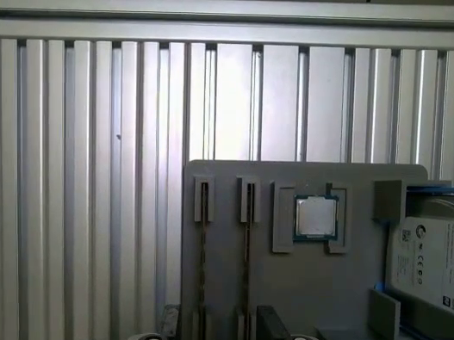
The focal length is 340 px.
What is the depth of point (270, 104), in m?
0.288
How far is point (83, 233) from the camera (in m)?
0.292
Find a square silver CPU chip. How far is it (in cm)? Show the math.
Position in the image: (316, 210)
Endpoints: (315, 195), (315, 239)
Size in pixels = 239 - 195 = 44 px
Actual size ≈ 3.6 cm
Depth = focal length · actual size / size in pixels = 340 · 3.6 / 44 = 27.8 cm
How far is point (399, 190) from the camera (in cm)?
25.2
